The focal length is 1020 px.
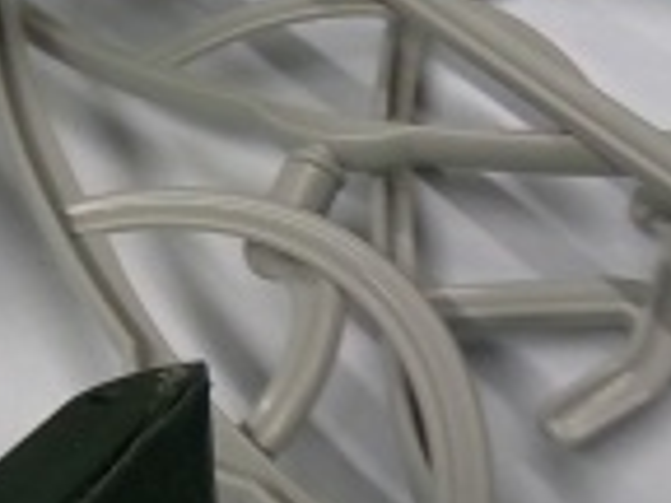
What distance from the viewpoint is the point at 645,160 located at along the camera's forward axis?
0.22 metres

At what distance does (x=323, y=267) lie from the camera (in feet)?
0.71

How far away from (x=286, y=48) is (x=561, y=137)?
0.09 m

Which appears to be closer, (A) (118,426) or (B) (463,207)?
(A) (118,426)

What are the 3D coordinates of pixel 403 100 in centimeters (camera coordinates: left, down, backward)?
(-1.8, -3.8, -25.8)

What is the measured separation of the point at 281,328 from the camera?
230 millimetres

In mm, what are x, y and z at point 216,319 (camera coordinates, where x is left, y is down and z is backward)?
(26, 16, -236)

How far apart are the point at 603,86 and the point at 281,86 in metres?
0.08

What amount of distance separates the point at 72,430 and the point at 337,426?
0.430 ft

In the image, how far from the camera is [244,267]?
0.24 meters

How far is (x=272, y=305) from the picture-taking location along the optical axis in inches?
9.23

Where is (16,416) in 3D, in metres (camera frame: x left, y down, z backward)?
(0.069, 0.037, -0.235)

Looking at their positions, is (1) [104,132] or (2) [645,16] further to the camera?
(1) [104,132]

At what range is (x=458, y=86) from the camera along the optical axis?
259mm

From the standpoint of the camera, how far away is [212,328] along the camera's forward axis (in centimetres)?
23.5

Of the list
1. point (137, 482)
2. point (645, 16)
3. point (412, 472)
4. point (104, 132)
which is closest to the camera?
point (137, 482)

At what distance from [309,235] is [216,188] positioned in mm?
47

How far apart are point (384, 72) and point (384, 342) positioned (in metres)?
0.08

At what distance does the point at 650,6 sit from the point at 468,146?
6.6cm

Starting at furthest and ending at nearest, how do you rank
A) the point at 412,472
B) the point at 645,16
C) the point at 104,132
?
the point at 104,132, the point at 645,16, the point at 412,472

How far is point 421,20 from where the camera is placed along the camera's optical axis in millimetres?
273

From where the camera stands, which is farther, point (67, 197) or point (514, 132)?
point (67, 197)

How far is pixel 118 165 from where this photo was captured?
0.27 meters
